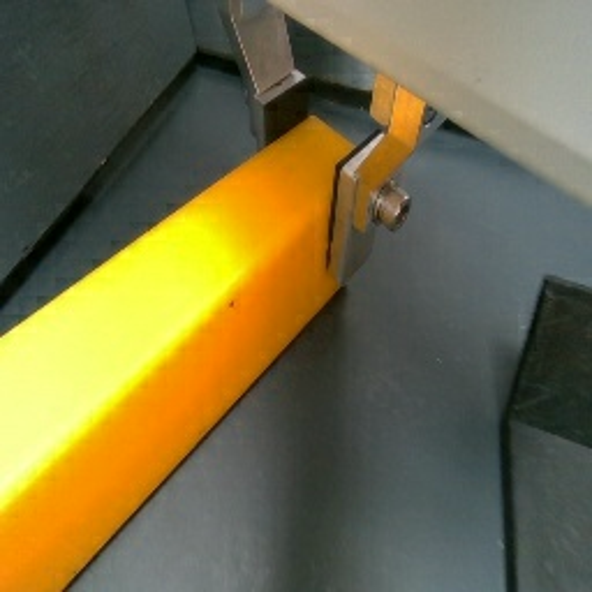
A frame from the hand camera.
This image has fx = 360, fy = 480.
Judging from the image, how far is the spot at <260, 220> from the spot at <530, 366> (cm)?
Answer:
10.3cm.
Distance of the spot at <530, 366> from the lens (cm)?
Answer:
12.8cm.
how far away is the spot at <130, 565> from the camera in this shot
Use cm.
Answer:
11.2cm.
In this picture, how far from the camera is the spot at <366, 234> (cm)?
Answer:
13.1cm.
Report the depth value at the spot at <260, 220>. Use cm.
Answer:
11.2cm.
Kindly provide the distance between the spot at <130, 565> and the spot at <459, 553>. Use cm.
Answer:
10.4cm.
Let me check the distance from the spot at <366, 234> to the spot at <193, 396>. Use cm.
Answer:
7.3cm.
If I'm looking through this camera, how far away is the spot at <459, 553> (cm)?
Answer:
11.6cm.
